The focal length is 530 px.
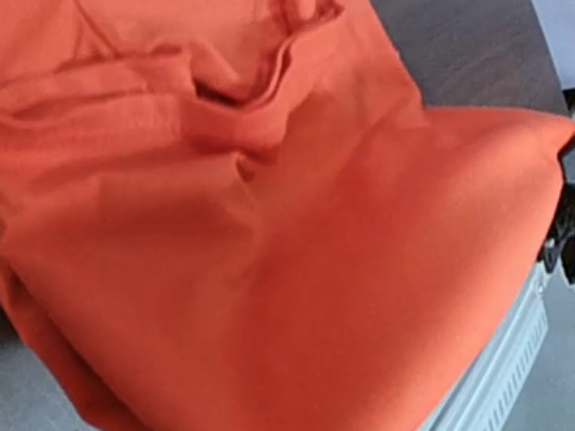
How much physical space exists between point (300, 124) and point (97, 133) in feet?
0.320

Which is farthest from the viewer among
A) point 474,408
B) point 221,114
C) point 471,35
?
point 471,35

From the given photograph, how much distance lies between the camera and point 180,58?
0.671 ft

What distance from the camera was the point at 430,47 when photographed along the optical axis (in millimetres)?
373

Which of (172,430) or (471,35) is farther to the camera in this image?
(471,35)

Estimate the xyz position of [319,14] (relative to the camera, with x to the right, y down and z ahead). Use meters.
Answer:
(0.018, -0.111, 0.276)

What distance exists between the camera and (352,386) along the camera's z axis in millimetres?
103

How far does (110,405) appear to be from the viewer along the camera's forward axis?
0.452ft

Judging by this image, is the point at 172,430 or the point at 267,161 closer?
the point at 172,430

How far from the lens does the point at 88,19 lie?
0.192m

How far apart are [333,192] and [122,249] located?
8.5 centimetres

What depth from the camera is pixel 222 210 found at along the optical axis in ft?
0.616

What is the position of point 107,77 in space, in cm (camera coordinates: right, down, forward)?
(-6.8, -5.4, 18.9)

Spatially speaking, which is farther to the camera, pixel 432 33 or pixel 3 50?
pixel 432 33

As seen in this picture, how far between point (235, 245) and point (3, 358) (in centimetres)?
9.1

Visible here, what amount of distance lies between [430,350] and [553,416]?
490 millimetres

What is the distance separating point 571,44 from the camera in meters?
0.616

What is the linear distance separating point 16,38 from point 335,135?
0.147 metres

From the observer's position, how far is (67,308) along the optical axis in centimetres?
13.5

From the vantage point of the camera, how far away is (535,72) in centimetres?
53.7

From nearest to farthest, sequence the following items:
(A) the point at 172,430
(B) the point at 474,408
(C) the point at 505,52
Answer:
(A) the point at 172,430 < (B) the point at 474,408 < (C) the point at 505,52

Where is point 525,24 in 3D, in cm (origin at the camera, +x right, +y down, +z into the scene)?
(27.2, -22.5, 53.9)

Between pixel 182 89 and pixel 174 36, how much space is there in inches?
1.32
